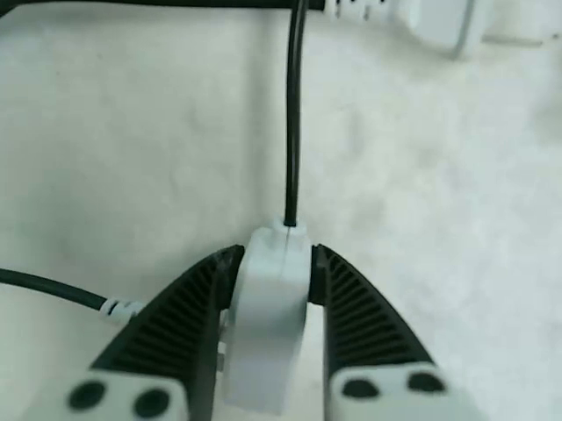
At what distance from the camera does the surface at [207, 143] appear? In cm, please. 12.0
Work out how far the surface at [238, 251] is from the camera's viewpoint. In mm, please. 127
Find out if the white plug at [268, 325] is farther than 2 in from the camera Yes
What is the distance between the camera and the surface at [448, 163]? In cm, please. 11.3
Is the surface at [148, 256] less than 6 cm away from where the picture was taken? No
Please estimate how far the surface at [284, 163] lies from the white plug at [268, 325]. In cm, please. 4.8
